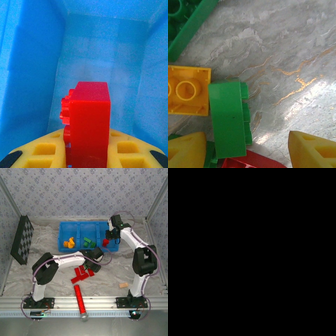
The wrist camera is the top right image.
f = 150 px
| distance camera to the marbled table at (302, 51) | 11.9cm. |
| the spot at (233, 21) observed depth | 11.1cm. |
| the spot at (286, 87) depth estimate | 12.1cm. |
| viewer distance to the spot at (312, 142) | 7.4cm. |
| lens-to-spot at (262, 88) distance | 11.9cm. |
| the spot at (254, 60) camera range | 11.6cm. |
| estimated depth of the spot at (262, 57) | 11.6cm. |
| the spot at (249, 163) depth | 10.6cm. |
